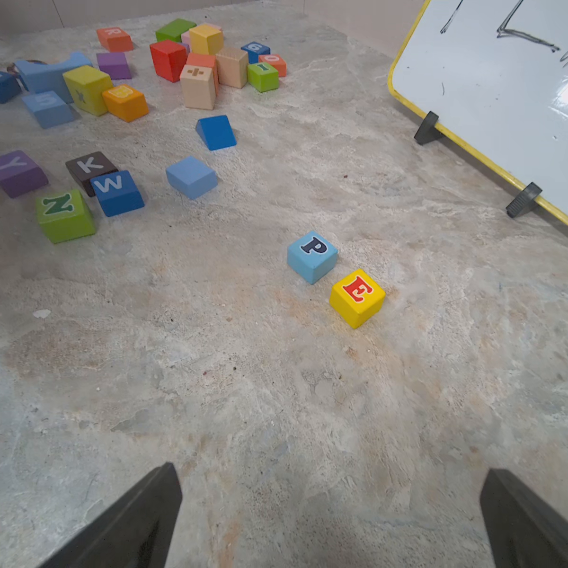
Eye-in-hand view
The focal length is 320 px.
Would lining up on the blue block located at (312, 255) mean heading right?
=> nope
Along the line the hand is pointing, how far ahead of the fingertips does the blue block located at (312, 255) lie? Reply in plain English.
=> About 17.2 cm, forward only.
